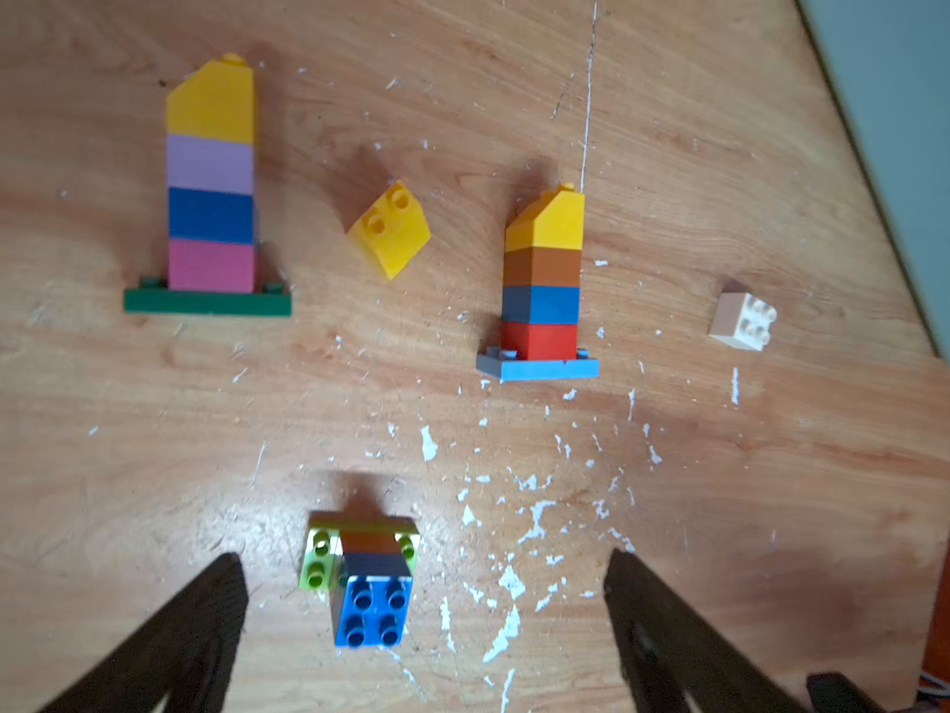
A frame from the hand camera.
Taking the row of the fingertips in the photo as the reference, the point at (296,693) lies below it.
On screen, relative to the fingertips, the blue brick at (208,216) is higher.
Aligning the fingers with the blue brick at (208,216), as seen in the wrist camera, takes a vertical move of 5.8 centimetres up.
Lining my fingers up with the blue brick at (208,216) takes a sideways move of 8.8 centimetres left.
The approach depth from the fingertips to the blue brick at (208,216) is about 10.7 centimetres.
